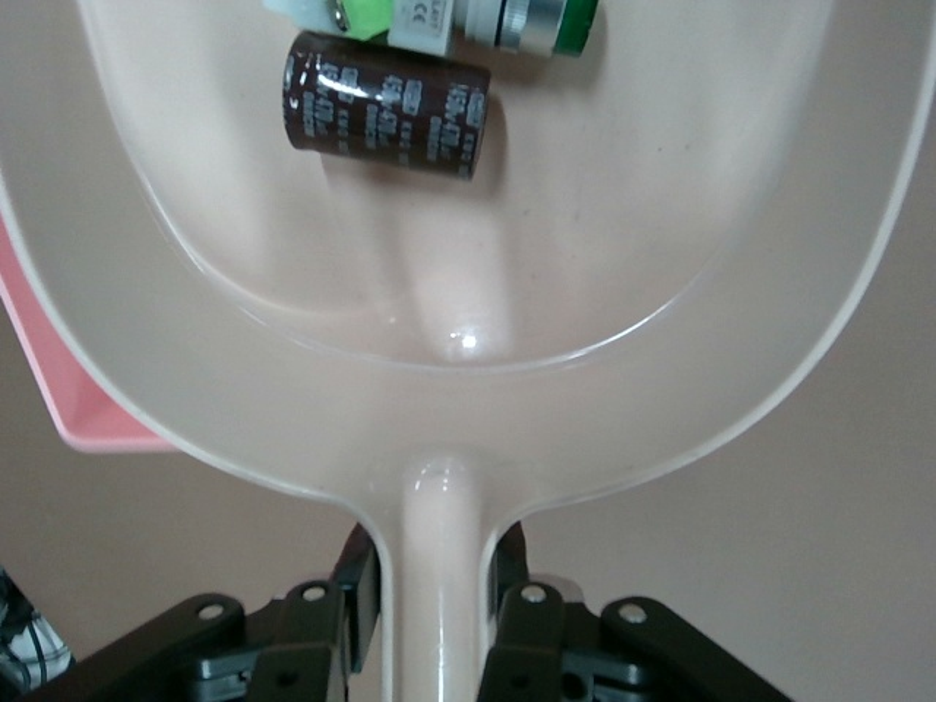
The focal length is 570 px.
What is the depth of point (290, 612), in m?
0.112
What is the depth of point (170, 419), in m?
0.143
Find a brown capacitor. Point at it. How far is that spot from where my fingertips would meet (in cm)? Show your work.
Where the fingertips would meet: pixel (437, 571), depth ≈ 16.4 cm
Brown capacitor: pixel (388, 127), depth ≈ 15.5 cm
Ahead = object depth - fingertip depth = 15.5 - 16.4 = -0.9 cm
Right of the fingertips ≈ -1.3 cm
Down from the fingertips ≈ -12.5 cm
Total distance = √(ahead² + right² + down²) = √((-0.9)² + (-1.3)² + (-12.5)²) = 12.6 cm
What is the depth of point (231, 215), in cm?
17.6
